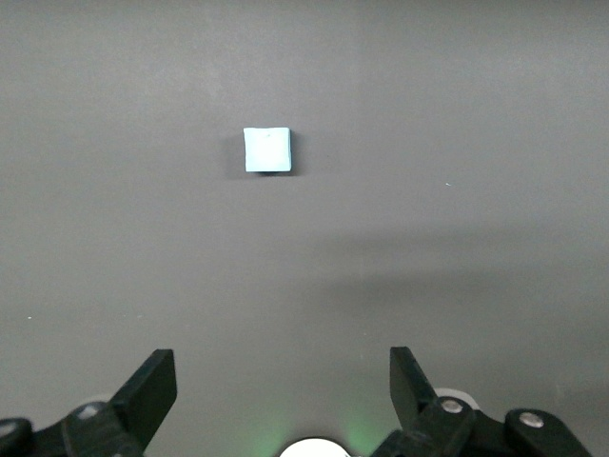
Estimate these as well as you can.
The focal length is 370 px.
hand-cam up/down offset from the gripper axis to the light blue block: up: 6 inches
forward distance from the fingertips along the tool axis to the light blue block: 15 inches
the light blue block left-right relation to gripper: left
